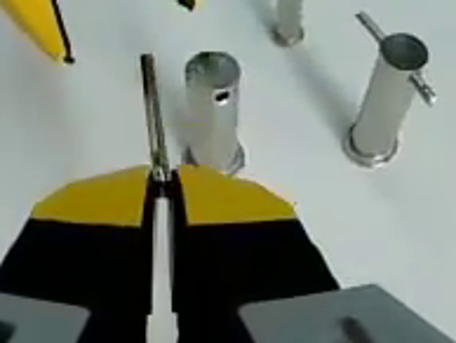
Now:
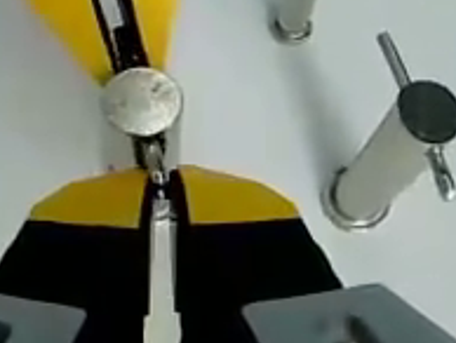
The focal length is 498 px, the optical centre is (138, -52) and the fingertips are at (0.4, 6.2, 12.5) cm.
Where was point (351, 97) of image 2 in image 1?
[345, 74]
